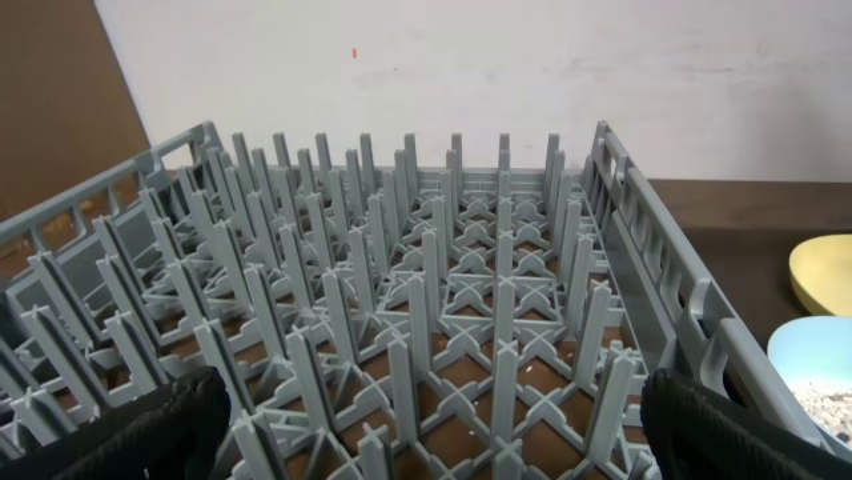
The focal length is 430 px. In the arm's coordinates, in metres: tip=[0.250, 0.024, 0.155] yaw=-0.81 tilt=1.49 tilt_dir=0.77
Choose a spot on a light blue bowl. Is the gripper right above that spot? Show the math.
Light blue bowl: at (808, 351)
Where the gripper would land: below the image
Offset right in the image: about 0.247 m
Offset up in the image: about 0.143 m
Image right, in the arm's axes = (cos(yaw), sin(yaw)) = (cos(-0.81), sin(-0.81)) = (0.689, -0.724)
Image up, in the arm's axes = (-sin(yaw), cos(yaw)) = (0.724, 0.689)
Move = offset right * image right + offset up * image up = 0.247 * (0.689, -0.724) + 0.143 * (0.724, 0.689) = (0.274, -0.080) m
Target = tip + move = (0.250, 0.024) + (0.274, -0.080) = (0.524, -0.056) m
Distance to move = sqrt(0.274^2 + (-0.080)^2) = 0.285 m
Lined up (within 0.02 m)? 0.285 >= 0.02, so no
